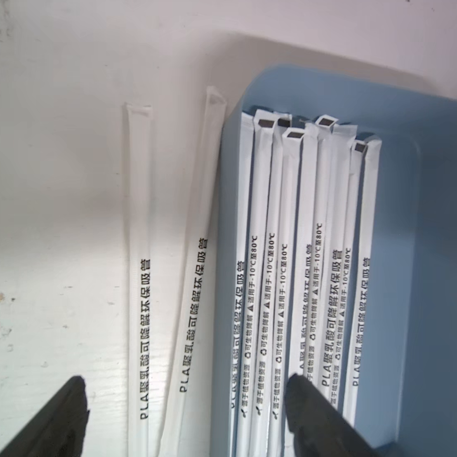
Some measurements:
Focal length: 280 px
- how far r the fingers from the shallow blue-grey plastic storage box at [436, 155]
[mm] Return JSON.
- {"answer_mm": 241}
